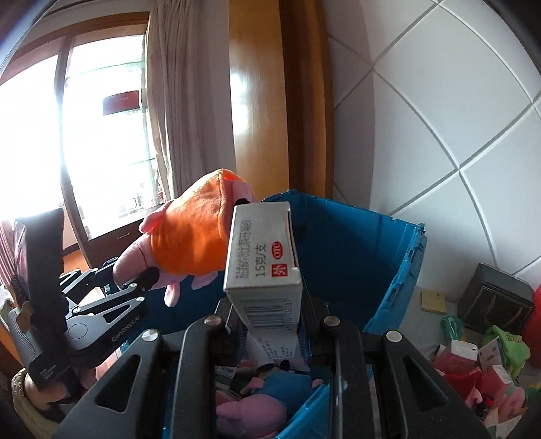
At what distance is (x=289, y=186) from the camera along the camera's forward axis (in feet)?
2.352

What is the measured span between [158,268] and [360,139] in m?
0.687

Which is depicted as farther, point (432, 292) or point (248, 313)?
point (432, 292)

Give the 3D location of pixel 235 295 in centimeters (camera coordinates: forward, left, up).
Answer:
(6.8, 1.2, -2.3)

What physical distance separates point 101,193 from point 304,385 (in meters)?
1.615

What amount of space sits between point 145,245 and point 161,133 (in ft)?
3.648

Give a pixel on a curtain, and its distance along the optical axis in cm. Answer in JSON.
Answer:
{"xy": [183, 101], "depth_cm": 109.3}

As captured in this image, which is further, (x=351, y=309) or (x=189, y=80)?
(x=189, y=80)

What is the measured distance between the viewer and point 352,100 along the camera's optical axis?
0.567 meters

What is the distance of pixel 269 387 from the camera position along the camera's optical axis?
26.5cm

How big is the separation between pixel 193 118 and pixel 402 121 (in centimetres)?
122.8

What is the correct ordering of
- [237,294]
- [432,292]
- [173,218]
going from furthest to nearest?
[432,292], [173,218], [237,294]

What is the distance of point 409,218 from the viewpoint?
58.1 centimetres

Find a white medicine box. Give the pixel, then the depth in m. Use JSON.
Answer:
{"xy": [264, 263], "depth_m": 0.072}

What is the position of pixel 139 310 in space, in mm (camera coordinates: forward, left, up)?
(125, 98, -62)

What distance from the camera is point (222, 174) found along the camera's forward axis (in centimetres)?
18.6

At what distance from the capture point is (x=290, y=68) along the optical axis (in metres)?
0.546

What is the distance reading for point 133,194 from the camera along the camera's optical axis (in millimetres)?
1336

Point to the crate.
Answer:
(399, 270)

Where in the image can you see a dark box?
[497,297]

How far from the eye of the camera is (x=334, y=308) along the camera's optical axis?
578 millimetres
